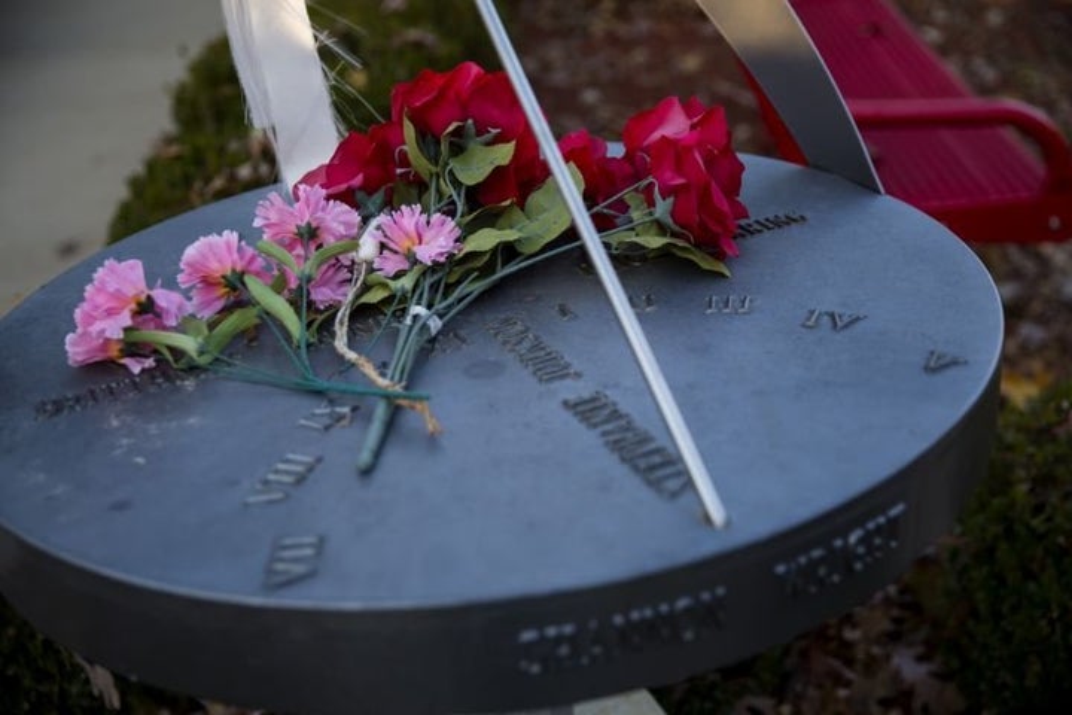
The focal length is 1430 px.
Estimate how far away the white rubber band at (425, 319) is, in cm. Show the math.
Edges: (407, 311), (441, 328)
Actual size ~ 5.5 cm
Size in pixels = sqrt((441 - 407)**2 + (328 - 311)**2) = 38 px
Depth = focal length * actual size / size in pixels = 1430 * 5.5 / 38 = 207.0 cm
